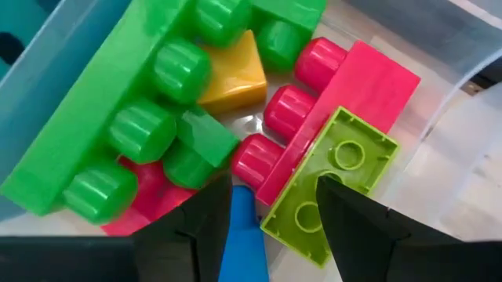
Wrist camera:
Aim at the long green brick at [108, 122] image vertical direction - up
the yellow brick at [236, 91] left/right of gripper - left
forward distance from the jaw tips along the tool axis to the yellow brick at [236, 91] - 3.3 cm
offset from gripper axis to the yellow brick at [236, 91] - left 1.8 cm / up 3.4 cm
